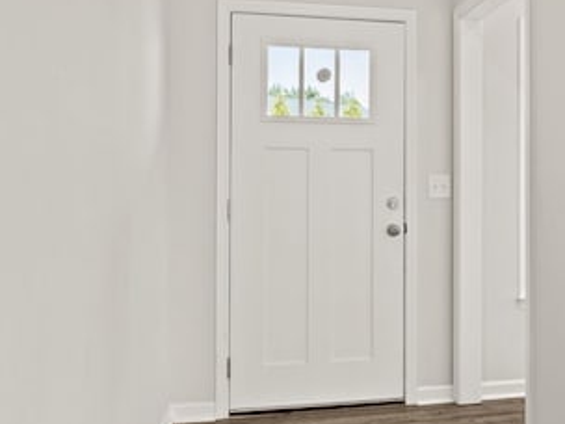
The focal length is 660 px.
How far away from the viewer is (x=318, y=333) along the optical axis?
10.6ft

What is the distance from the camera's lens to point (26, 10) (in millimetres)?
1141

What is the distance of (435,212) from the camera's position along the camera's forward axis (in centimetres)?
325

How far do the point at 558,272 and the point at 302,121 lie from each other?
1.51 meters

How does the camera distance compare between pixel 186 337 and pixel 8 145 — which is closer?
pixel 8 145

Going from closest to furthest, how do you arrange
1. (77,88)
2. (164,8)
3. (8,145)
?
1. (8,145)
2. (77,88)
3. (164,8)

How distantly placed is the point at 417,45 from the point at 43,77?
7.71 feet

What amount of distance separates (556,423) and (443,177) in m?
1.41

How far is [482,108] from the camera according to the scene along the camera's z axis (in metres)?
3.23

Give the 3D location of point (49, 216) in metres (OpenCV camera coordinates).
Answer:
(-0.41, 0.01, 1.27)

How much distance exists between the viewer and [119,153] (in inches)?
74.8

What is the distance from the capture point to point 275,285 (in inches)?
127

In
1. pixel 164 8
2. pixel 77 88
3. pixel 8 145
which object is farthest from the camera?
pixel 164 8

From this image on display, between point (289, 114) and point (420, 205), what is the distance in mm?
793

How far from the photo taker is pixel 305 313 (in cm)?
323

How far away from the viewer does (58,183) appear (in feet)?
4.30

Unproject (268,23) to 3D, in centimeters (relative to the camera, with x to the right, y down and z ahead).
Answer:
(-6, -91, 319)

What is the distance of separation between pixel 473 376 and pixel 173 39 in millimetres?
2171

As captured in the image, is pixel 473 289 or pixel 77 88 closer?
pixel 77 88

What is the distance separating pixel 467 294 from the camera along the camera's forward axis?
3.17m

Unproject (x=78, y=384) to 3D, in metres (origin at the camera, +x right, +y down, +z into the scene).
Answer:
(-0.42, 0.36, 1.47)

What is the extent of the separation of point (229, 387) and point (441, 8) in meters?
2.13

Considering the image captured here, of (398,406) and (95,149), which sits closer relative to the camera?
(95,149)
